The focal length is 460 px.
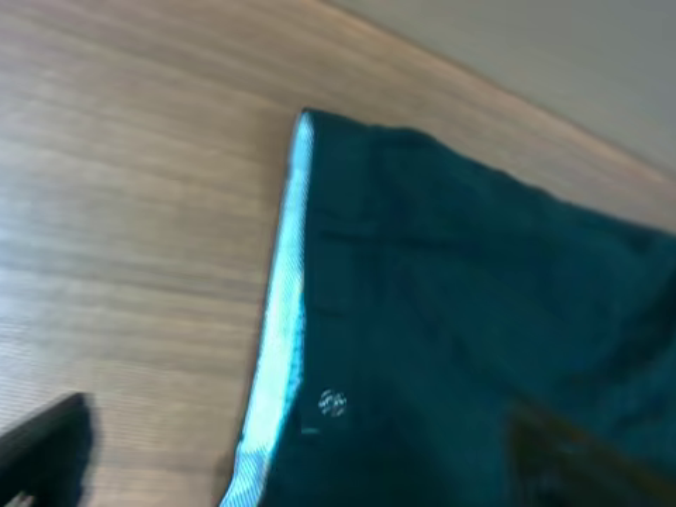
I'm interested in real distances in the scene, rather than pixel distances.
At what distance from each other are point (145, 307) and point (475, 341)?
0.225 meters

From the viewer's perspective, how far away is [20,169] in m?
0.230

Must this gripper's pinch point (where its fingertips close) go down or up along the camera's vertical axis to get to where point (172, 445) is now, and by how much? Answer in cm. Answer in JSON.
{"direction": "down", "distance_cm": 7.0}

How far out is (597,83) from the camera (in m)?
0.404

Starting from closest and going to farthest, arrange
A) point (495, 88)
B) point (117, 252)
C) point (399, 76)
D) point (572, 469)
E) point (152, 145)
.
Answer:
point (572, 469) → point (117, 252) → point (152, 145) → point (399, 76) → point (495, 88)

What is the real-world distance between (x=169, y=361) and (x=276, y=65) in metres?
0.209

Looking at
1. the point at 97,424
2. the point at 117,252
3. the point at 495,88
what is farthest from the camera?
the point at 495,88

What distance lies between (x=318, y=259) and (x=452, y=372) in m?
0.123

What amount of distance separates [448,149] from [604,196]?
0.655 feet

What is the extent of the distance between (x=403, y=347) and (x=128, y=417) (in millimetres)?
172

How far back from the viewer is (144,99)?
0.269 meters

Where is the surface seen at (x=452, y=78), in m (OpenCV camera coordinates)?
(0.096, -0.147, 0.391)

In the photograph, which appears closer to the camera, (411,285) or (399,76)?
(411,285)

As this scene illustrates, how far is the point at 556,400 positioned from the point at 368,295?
0.591ft

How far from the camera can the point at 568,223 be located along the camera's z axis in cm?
39.5

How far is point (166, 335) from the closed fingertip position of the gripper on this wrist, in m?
0.177

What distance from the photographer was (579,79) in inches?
15.77

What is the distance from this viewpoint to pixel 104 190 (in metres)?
0.248

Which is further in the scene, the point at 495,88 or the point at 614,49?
the point at 495,88

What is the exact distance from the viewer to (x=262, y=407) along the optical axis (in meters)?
0.264

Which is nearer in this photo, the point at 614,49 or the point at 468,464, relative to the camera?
the point at 468,464

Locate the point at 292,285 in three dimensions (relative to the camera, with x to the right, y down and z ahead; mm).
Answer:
(-29, 20, 285)

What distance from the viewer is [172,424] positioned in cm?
24.1

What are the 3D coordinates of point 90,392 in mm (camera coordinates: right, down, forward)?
(-128, 72, 226)

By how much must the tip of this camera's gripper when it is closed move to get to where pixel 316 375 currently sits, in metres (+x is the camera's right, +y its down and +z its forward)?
(-0.005, 0.040, 0.181)

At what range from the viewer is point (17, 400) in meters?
0.210

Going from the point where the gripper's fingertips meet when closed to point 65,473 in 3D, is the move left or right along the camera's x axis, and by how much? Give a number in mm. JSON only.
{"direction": "left", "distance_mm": 42}
